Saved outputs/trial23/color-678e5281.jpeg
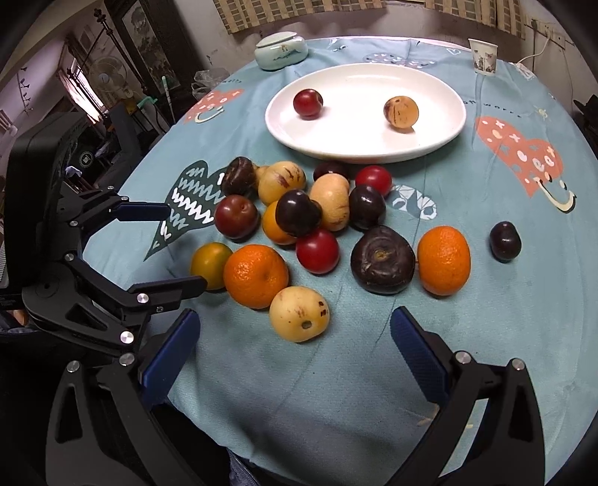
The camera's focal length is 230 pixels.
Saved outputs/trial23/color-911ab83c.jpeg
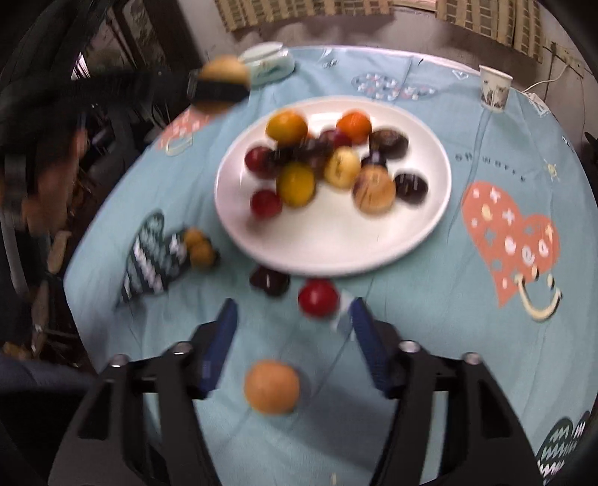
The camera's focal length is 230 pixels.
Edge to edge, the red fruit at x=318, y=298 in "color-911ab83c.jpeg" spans 3.3 cm.
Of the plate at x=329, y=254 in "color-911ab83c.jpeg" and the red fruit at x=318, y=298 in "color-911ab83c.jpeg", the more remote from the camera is the plate.
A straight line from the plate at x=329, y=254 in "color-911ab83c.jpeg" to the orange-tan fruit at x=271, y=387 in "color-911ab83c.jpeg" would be 11.8 cm long.
